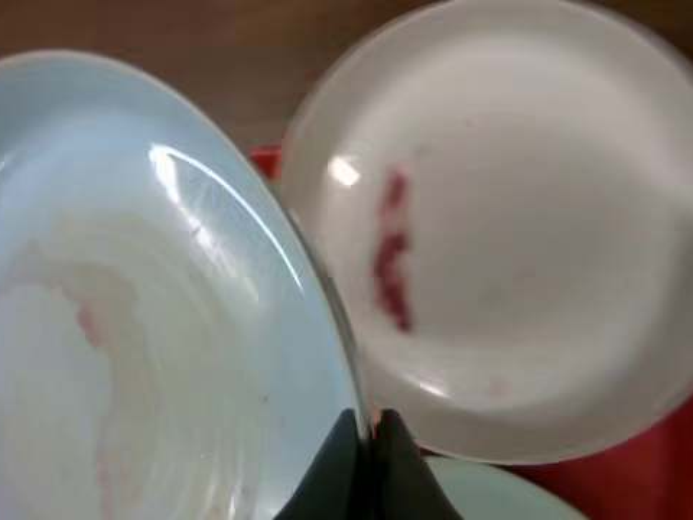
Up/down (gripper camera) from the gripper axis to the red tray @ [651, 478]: down
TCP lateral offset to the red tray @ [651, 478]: right 113 millimetres
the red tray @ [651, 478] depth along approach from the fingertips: 62 millimetres
